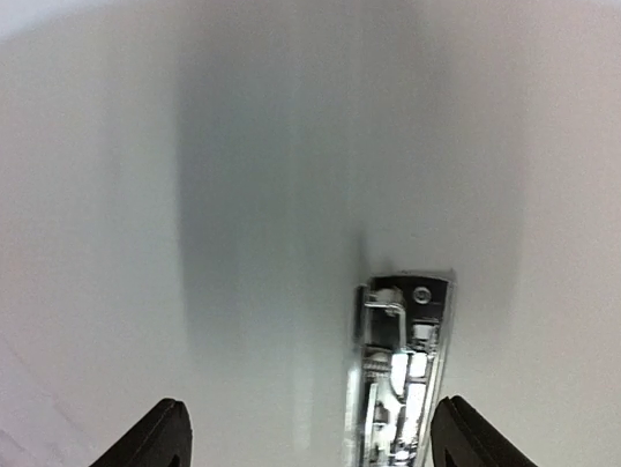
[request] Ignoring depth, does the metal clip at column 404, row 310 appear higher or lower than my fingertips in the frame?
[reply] Higher
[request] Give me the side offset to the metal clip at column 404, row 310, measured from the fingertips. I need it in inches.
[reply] Right 1.3 in
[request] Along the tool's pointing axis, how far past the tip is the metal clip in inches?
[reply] ~2.0 in
